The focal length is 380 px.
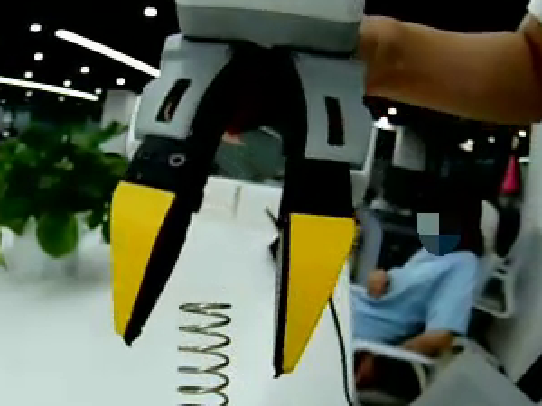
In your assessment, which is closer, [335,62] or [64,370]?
[335,62]

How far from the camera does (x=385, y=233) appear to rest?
9.198ft

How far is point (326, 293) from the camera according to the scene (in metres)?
0.108

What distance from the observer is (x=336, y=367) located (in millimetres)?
516

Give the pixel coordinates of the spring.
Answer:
(208, 369)

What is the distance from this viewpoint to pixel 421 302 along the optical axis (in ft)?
3.588

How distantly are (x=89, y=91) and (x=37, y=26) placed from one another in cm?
158.5

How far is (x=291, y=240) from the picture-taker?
0.113 metres

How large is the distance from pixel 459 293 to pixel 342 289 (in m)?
0.412

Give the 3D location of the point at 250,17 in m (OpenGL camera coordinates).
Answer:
(-0.005, 0.077, -0.146)

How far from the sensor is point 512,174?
252.0 centimetres

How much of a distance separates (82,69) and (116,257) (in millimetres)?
6451

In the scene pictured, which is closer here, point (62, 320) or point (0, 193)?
point (62, 320)

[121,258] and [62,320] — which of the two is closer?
[121,258]

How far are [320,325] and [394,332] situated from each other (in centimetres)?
56.9

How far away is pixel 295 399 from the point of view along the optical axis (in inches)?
16.41

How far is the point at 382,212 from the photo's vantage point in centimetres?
327.9

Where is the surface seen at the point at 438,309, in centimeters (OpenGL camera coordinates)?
(50.7, -28.9, -103.2)
